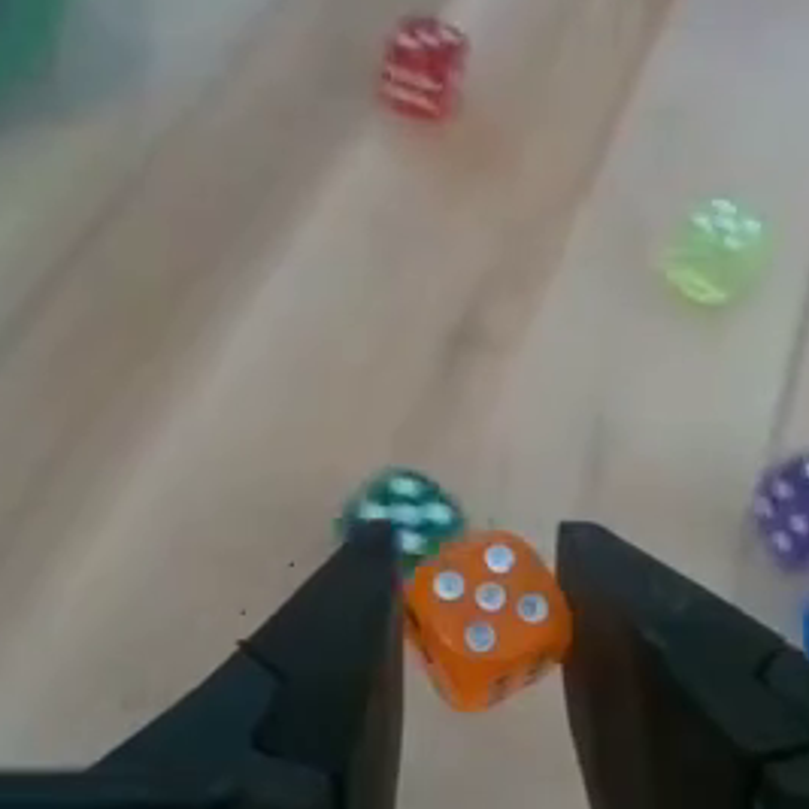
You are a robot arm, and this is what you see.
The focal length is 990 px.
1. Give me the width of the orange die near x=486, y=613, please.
0.016 meters
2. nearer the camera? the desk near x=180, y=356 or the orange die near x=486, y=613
the orange die
